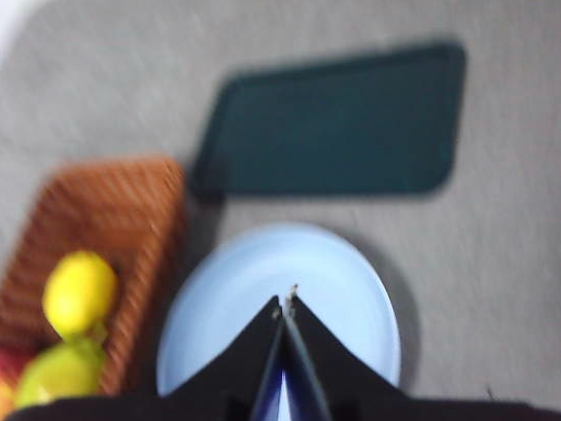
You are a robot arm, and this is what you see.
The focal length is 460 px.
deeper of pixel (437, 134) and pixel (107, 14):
pixel (107, 14)
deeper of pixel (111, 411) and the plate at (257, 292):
plate at (257, 292)
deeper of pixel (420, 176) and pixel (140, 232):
pixel (140, 232)
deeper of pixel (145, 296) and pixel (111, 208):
pixel (111, 208)
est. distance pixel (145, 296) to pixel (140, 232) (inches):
4.7
